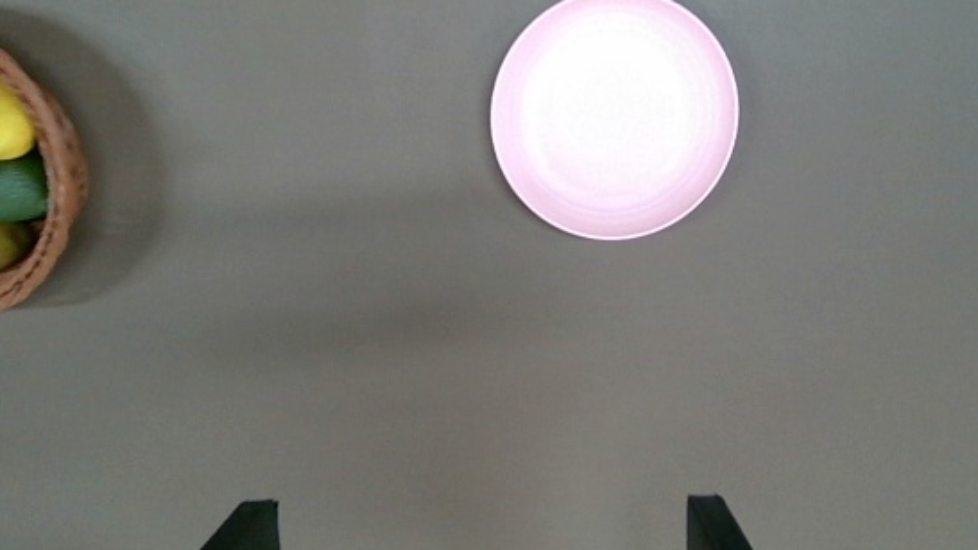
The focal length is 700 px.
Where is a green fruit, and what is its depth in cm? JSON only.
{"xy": [6, 190], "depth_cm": 51.2}
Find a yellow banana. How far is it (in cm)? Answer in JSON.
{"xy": [0, 133], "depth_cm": 48.8}
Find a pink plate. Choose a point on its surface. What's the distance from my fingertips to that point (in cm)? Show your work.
Where the fingertips would meet: pixel (483, 509), depth ≈ 16.4 cm
Pink plate: pixel (615, 92), depth ≈ 56.2 cm
Forward = object depth − fingertip depth = 56.2 − 16.4 = 39.8 cm
Right of the fingertips ≈ 8.0 cm
Down from the fingertips ≈ -19.3 cm
Distance = √(forward² + right² + down²) = √(39.8² + 8.0² + (-19.3)²) = 45.0 cm
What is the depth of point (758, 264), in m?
0.605
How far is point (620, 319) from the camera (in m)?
0.617
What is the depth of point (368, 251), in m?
0.602
